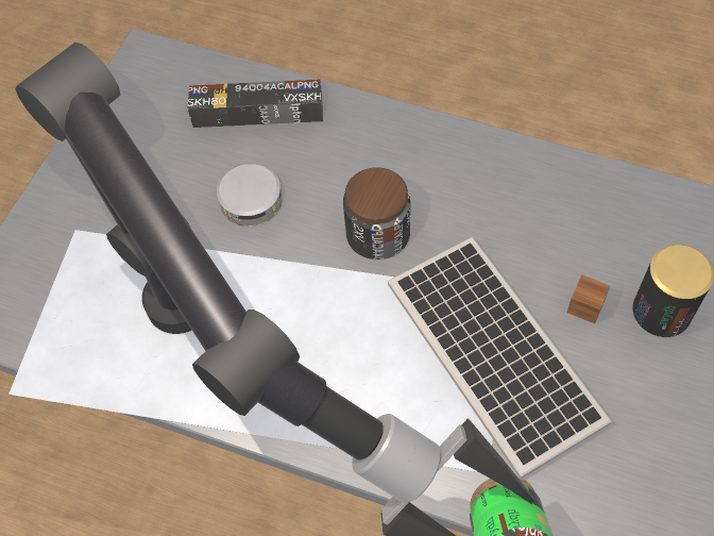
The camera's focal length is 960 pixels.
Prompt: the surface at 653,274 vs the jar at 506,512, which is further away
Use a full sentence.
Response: Measured from the camera, the farther of the surface at 653,274 and the jar at 506,512 is the surface at 653,274.

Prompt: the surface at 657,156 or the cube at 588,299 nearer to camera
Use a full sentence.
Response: The nearer to the camera, of the surface at 657,156 and the cube at 588,299, is the cube at 588,299.

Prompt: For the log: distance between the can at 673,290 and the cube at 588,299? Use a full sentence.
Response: The can at 673,290 and the cube at 588,299 sit about 11.4 centimetres from each other.

